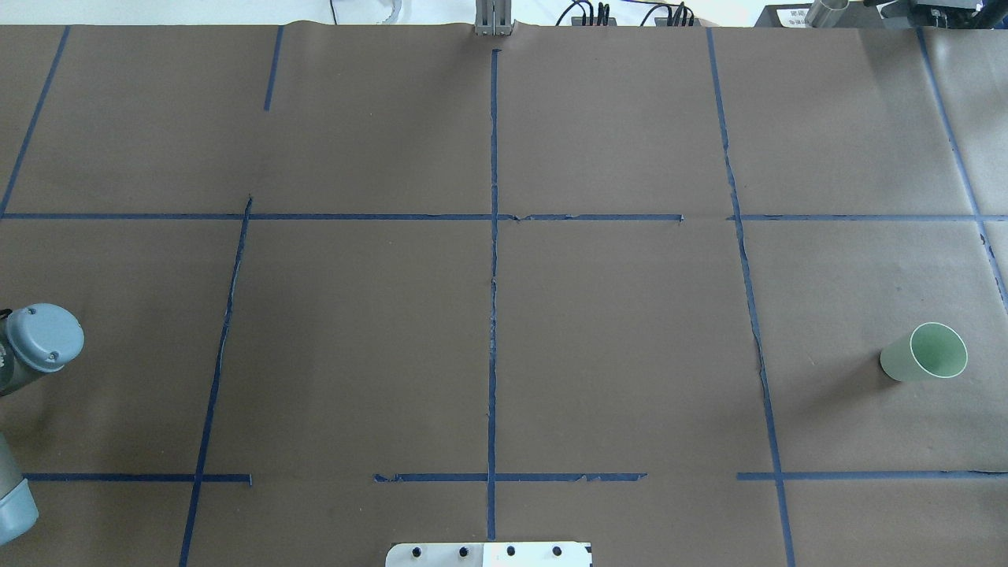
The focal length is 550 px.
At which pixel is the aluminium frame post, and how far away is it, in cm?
(492, 17), 99.2 cm
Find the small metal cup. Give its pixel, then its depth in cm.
(822, 14), 107.7 cm
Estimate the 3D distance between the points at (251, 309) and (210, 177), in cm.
26.2
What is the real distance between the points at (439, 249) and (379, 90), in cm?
33.2
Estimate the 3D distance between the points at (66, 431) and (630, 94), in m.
1.027
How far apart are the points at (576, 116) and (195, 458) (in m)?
0.804
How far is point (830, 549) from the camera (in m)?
0.729
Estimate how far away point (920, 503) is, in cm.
75.1
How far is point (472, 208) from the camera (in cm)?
90.1
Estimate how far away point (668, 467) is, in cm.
76.4
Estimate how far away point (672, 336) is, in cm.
82.9
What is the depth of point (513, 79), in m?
0.992
